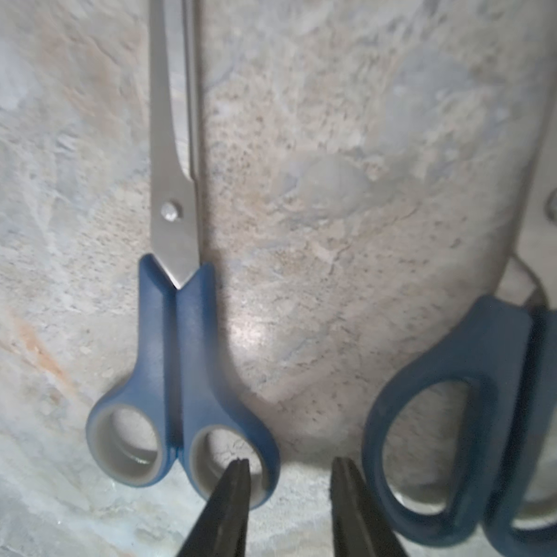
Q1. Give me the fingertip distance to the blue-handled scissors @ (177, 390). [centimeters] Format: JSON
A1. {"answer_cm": 4.2}

